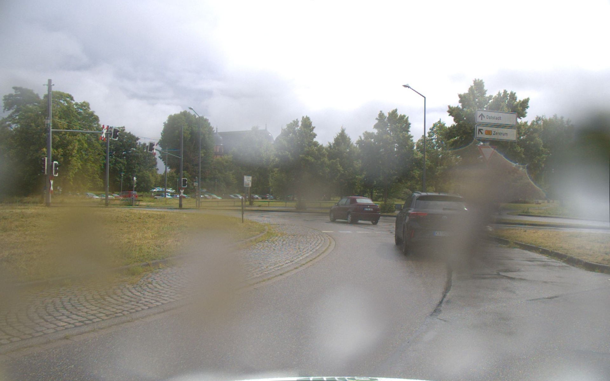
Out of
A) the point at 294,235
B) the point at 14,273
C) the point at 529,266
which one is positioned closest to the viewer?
the point at 14,273

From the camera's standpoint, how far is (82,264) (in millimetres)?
7934

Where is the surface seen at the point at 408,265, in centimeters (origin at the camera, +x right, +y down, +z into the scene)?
(234, 176, 1214)

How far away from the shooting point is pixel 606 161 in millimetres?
11132

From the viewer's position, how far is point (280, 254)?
11.3 metres

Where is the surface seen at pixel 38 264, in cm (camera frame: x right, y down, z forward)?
(-420, 114, 793)

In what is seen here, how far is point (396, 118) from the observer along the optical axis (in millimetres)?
46757

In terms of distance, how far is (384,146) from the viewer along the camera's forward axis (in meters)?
45.5

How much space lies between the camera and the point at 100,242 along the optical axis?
1140cm

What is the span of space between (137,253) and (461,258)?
23.7ft

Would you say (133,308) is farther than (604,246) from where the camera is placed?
No

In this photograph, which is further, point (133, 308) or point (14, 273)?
point (14, 273)

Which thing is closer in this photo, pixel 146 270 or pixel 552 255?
pixel 146 270

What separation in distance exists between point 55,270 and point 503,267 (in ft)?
28.3

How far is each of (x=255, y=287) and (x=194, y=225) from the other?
992cm

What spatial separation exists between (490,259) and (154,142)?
4359 cm

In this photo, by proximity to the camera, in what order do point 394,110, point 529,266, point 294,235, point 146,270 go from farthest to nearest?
1. point 394,110
2. point 294,235
3. point 529,266
4. point 146,270

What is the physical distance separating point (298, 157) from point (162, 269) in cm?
4397

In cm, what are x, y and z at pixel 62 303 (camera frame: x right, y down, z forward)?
(-307, 138, 636)

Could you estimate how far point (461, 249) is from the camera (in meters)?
12.1

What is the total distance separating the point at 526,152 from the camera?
38581 millimetres

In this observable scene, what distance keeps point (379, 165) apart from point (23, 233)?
3863cm

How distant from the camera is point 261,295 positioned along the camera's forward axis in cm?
733
